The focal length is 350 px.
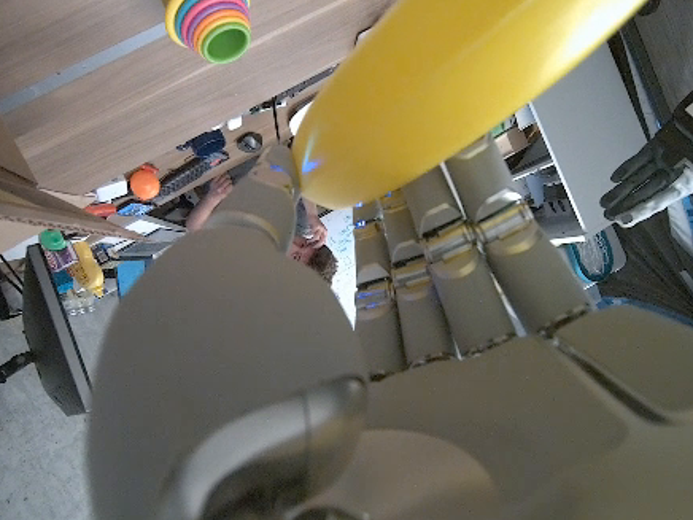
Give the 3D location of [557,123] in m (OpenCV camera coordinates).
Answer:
(0.912, -0.541, 1.535)

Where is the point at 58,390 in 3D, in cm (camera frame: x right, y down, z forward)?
(-75.2, 31.4, 91.4)

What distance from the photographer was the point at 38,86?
38.4cm

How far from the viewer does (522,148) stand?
1.92m

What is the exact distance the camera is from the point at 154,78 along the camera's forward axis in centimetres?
46.8

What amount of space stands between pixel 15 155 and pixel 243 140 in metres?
0.95

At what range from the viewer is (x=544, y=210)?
2118mm

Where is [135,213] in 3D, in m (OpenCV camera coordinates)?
(-0.772, -0.154, 1.303)

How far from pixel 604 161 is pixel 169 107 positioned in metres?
1.77

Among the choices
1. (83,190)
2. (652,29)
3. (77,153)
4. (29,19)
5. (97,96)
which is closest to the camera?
(29,19)

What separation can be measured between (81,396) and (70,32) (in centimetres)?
71.8

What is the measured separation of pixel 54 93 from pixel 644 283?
2521 millimetres

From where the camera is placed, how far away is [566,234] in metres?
1.70

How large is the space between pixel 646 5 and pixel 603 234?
96.6cm

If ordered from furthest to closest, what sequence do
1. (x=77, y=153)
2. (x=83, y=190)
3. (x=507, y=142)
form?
1. (x=507, y=142)
2. (x=83, y=190)
3. (x=77, y=153)

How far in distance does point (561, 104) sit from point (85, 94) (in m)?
1.73

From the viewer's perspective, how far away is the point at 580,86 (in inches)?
61.29

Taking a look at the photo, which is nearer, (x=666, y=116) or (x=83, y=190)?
(x=83, y=190)

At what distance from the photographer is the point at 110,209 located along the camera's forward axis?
3.599ft

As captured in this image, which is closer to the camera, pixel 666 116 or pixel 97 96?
pixel 97 96

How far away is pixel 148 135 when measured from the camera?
1.899ft

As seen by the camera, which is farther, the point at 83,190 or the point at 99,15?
the point at 83,190

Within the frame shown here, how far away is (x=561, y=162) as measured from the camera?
5.048ft
